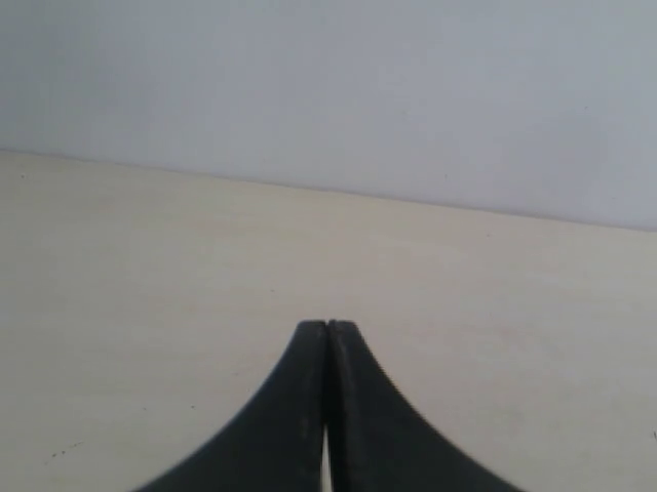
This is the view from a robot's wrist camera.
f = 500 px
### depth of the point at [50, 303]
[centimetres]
Estimated at 41.9 cm.

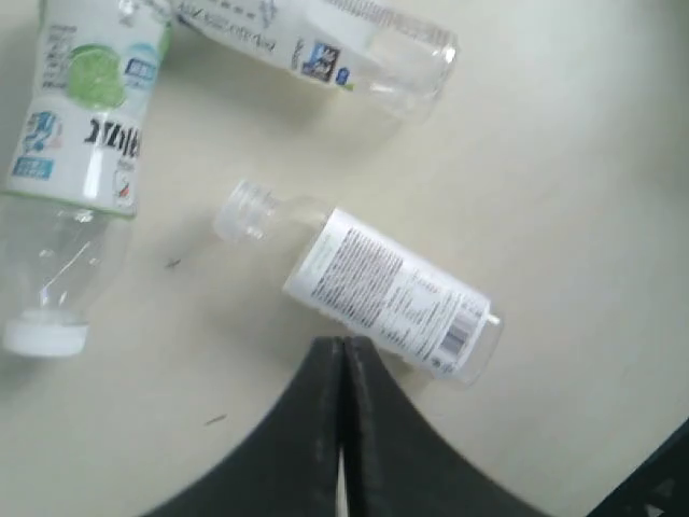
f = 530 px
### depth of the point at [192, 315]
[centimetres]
Estimated at 34.7 cm.

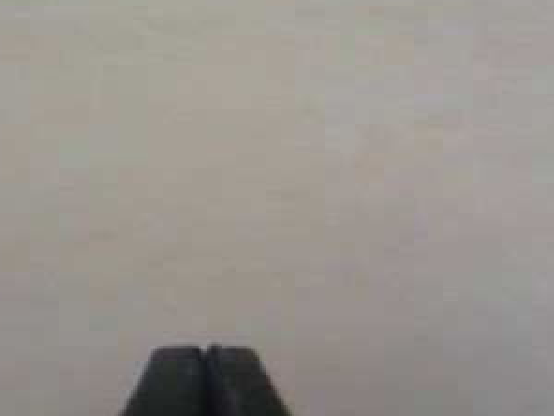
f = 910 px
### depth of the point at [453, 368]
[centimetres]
Estimated at 28.5 cm.

